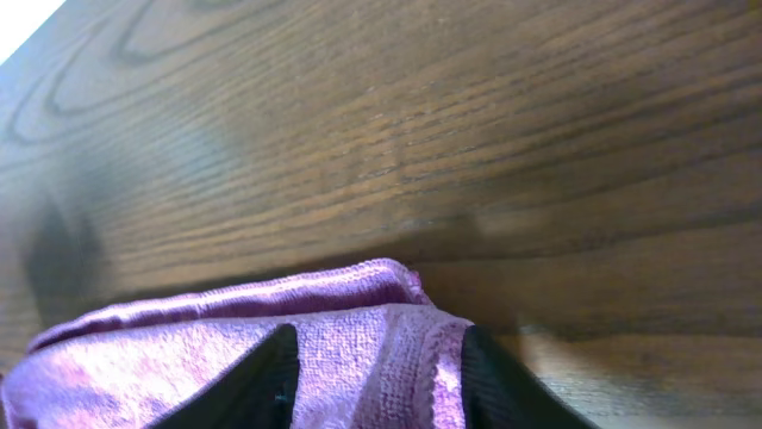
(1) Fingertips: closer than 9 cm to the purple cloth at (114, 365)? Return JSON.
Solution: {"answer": false}
